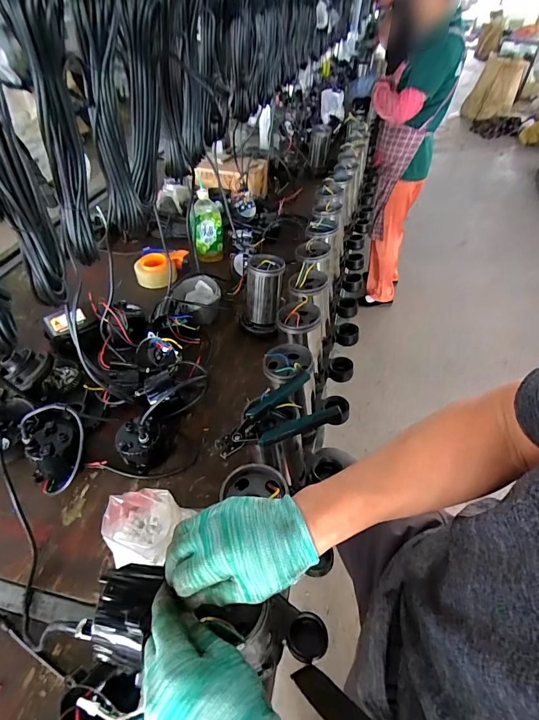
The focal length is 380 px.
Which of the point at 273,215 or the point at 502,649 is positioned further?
the point at 273,215

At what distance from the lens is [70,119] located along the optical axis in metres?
0.548

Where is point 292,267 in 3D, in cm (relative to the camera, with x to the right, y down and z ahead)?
(7.0, -28.0, 119.9)

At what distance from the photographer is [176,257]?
44.98 inches

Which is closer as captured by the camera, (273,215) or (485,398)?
(485,398)

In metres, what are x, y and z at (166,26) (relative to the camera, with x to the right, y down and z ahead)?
(-0.182, -0.578, 0.705)

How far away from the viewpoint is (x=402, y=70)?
5.999ft

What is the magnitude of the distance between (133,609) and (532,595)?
31.9 cm

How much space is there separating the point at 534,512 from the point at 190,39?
38.66 inches

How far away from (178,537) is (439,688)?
24.2 centimetres

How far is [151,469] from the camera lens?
0.700 meters

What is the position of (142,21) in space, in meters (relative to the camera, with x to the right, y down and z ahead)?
(-0.207, -0.540, 0.650)

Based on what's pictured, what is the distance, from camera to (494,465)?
1.184ft

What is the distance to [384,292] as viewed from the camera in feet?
7.767

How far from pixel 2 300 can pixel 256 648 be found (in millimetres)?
504

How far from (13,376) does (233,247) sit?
2.380 ft

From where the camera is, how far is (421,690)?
0.269m

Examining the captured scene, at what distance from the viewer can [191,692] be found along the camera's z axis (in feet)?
0.846

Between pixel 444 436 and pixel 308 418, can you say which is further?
pixel 308 418

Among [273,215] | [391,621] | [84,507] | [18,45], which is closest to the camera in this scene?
[391,621]

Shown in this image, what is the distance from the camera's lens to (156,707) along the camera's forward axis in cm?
25.8

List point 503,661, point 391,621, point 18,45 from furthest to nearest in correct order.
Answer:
point 18,45, point 391,621, point 503,661

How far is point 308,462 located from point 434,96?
1954 millimetres
